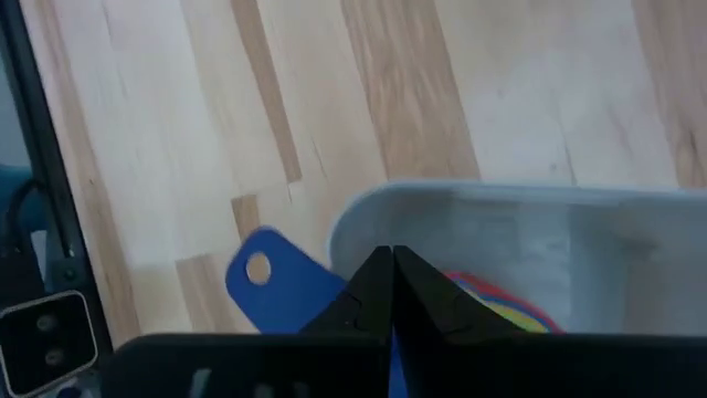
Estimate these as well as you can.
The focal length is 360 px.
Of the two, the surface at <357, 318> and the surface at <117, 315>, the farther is the surface at <117, 315>.
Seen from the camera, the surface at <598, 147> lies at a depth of 17 cm.
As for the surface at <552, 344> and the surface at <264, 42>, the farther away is the surface at <264, 42>.
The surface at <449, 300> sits 7 cm from the camera.
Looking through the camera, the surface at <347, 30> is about 19 cm away.
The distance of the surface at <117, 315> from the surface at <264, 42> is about 18 cm.
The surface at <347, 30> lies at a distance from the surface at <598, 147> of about 14 cm.
